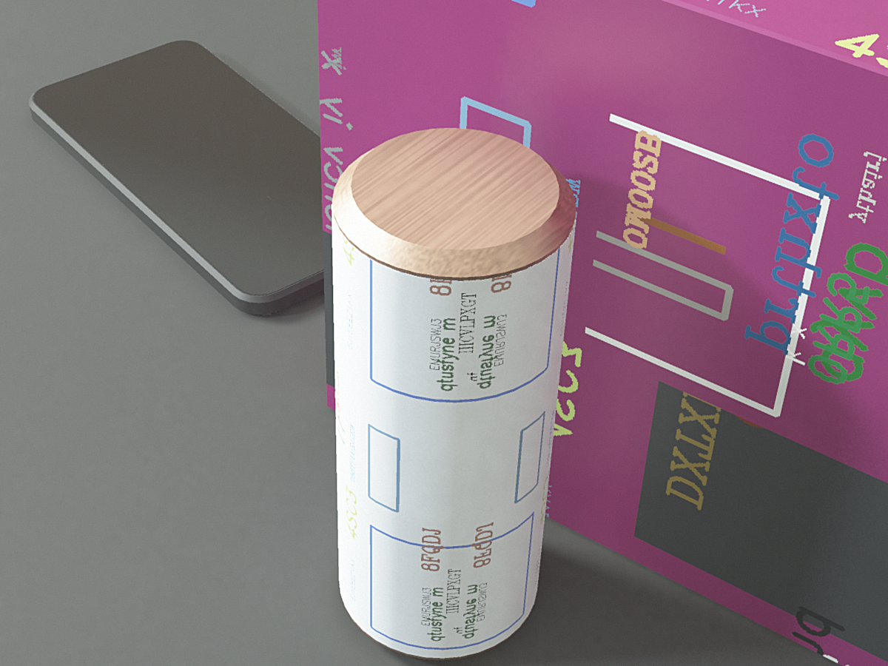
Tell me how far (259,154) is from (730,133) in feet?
0.856

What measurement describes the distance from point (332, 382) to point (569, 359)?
0.302ft

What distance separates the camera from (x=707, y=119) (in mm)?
345

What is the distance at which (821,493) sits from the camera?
0.386m

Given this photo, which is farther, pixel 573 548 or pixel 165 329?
pixel 165 329

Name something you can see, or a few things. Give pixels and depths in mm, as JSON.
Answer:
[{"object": "can", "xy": [446, 384], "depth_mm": 345}]

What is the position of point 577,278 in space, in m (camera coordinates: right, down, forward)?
(0.033, -0.013, 0.394)

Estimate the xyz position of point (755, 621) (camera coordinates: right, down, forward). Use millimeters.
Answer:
(83, 77, 425)

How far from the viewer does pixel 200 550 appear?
439mm

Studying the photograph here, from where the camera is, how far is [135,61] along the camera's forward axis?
61.5cm

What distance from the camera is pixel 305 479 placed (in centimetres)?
46.1

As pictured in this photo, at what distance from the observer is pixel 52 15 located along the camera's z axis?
25.81 inches

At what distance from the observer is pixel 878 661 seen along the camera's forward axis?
0.406 metres

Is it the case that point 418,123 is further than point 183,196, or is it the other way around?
point 183,196

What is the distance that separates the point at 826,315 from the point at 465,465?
8.8 centimetres

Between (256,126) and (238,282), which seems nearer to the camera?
(238,282)

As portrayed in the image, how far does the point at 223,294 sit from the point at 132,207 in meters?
0.057

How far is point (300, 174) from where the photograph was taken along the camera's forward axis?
1.843 feet
